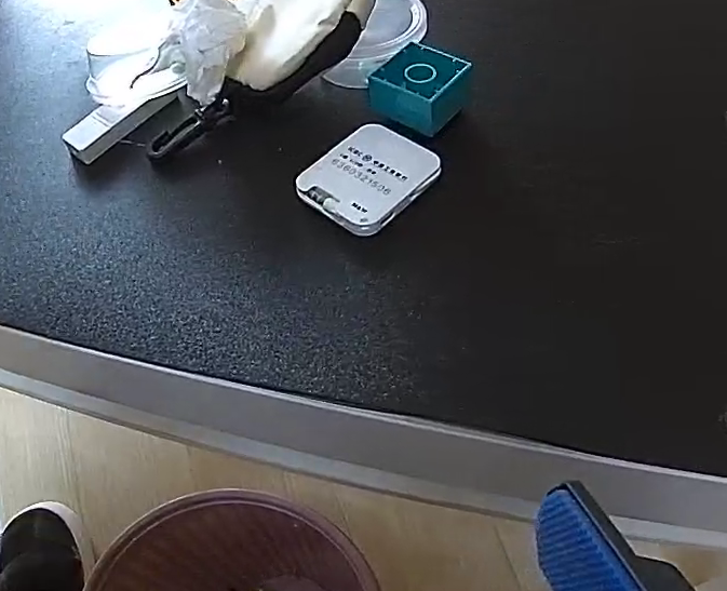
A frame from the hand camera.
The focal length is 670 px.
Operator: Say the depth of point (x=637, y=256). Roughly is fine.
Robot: Around 23 cm.
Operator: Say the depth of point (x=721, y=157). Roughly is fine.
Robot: Around 25 cm.
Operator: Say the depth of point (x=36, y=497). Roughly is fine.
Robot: Around 65 cm.
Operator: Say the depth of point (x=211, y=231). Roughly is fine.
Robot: Around 25 cm.
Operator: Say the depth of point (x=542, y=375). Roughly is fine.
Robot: Around 20 cm.
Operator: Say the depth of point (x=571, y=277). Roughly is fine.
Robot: Around 22 cm.
